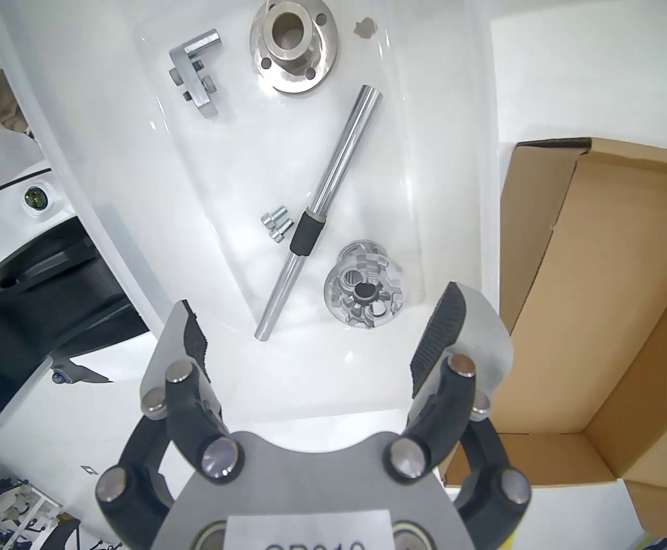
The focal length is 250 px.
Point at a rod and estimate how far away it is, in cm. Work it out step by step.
Position in the image: (309, 228)
Edges: (259, 339), (373, 87)
Apparent span = √((373 - 259)² + (339 - 87)²) = 277 px
True span ≈ 25.0 cm
Depth = focal length × true span / apparent span = 250 × 25.0 / 277 = 22.6 cm
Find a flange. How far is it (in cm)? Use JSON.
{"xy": [293, 35], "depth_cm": 15.0}
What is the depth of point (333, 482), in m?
0.053
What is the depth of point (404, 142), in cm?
18.4
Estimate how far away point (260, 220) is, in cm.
22.0
